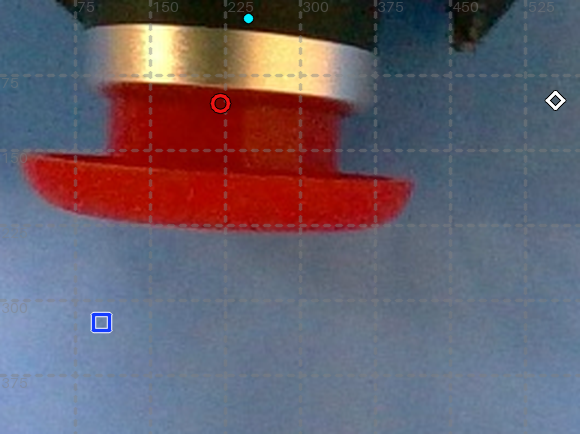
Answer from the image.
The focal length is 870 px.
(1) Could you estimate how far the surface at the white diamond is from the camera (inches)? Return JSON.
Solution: {"value_in": 4.3}
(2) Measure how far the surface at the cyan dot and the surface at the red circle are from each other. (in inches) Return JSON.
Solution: {"value_in": 0.4}
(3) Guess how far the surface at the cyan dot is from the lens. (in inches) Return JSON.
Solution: {"value_in": 3.2}
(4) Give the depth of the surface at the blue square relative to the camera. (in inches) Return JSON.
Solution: {"value_in": 4.9}
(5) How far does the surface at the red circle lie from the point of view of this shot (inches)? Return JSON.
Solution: {"value_in": 3.3}
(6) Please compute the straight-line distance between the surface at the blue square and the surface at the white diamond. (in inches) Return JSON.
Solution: {"value_in": 2.7}
